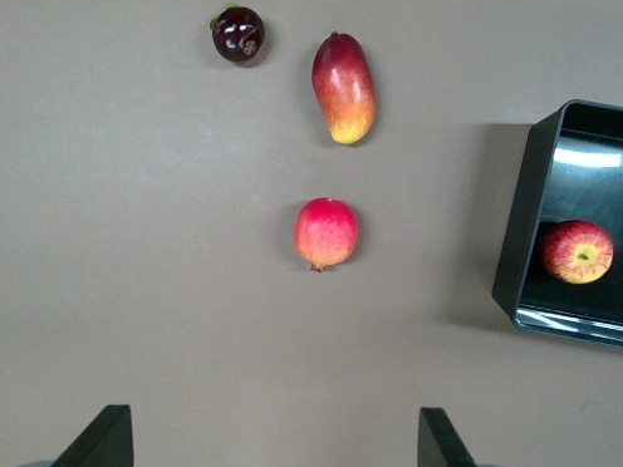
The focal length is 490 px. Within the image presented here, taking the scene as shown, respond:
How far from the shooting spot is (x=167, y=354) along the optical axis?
639 millimetres

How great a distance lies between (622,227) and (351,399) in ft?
1.310

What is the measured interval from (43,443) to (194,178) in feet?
1.409

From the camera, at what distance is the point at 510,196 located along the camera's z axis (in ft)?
1.967

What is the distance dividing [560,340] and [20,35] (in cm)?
78.2

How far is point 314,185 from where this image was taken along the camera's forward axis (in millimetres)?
610

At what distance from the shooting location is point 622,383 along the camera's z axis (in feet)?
2.014

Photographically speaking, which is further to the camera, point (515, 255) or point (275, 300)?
point (275, 300)

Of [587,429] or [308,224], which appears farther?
[587,429]

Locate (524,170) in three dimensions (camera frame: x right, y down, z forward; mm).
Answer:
(252, -75, 580)

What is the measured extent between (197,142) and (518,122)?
0.392 m

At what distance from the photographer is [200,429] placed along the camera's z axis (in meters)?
0.647

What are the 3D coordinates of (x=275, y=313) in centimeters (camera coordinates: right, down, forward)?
(-4.6, 10.3, 62.7)

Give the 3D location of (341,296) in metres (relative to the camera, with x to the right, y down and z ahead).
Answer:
(0.037, 0.081, 0.620)

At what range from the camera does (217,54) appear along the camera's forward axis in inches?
23.67

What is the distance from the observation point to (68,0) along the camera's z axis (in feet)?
1.980

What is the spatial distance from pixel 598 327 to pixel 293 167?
42.9 cm

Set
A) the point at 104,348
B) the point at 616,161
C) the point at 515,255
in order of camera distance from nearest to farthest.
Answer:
the point at 515,255 < the point at 616,161 < the point at 104,348

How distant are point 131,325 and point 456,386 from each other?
0.433 meters

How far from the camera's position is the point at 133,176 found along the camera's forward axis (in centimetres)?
61.9

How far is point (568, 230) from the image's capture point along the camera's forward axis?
0.535m

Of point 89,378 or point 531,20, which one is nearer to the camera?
point 531,20

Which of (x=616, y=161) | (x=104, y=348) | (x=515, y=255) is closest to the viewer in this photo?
(x=515, y=255)
